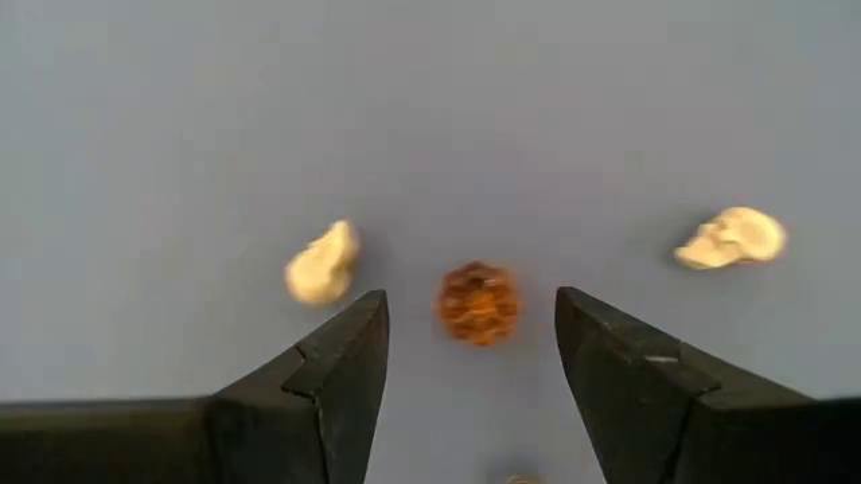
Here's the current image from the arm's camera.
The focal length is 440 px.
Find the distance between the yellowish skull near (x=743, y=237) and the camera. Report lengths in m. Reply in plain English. Its depth is about 0.112 meters.
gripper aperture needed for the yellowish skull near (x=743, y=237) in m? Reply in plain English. Around 0.015 meters, I'd say.
